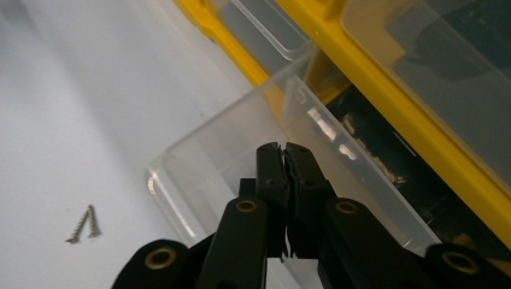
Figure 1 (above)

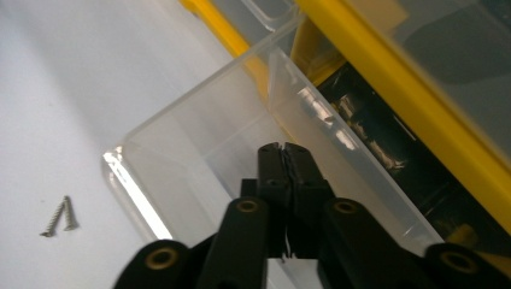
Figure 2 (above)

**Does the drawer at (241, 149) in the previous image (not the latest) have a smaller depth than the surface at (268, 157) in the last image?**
No.

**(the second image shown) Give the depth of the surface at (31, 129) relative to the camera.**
19.8 centimetres.

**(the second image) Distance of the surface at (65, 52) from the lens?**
21.1 centimetres.

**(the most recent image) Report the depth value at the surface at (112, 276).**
17.6 centimetres.

